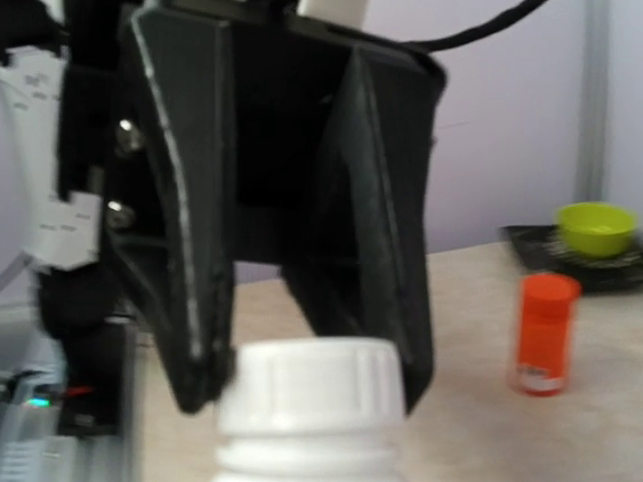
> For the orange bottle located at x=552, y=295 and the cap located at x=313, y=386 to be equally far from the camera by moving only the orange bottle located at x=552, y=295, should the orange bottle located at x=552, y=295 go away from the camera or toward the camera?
Toward the camera.
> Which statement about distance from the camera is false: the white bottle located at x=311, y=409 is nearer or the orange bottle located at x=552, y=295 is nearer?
The orange bottle is nearer.
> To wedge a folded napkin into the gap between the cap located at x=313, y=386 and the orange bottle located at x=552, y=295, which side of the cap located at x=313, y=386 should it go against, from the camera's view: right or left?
Right.
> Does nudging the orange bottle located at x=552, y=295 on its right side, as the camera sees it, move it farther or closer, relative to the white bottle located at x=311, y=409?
Closer.
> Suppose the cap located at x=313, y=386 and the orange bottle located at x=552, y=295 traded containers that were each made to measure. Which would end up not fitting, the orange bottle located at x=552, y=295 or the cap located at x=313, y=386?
The orange bottle.
